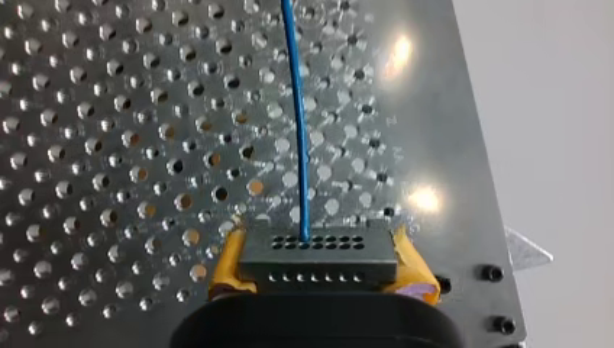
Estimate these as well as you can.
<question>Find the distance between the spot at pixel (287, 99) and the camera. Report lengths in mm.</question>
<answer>about 242 mm</answer>
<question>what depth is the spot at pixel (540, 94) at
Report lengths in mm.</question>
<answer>about 265 mm</answer>
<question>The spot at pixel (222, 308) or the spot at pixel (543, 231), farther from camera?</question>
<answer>the spot at pixel (543, 231)</answer>
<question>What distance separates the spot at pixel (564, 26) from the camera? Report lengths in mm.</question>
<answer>about 265 mm</answer>
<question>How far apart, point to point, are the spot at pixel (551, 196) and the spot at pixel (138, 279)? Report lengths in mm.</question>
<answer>about 245 mm</answer>
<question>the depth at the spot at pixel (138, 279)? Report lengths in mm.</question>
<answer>about 236 mm</answer>
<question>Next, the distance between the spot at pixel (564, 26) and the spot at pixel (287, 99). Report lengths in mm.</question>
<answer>about 175 mm</answer>
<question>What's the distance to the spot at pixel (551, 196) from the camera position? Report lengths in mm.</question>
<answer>about 266 mm</answer>
